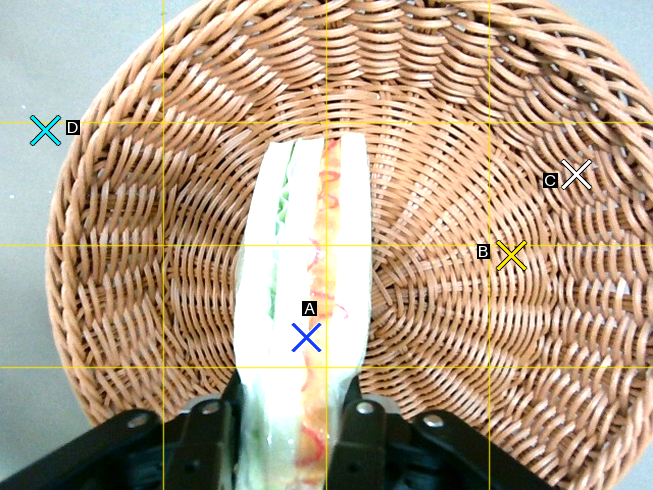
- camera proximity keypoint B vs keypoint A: Keypoint A
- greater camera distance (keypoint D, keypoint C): Keypoint D
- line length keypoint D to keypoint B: 27.0 cm
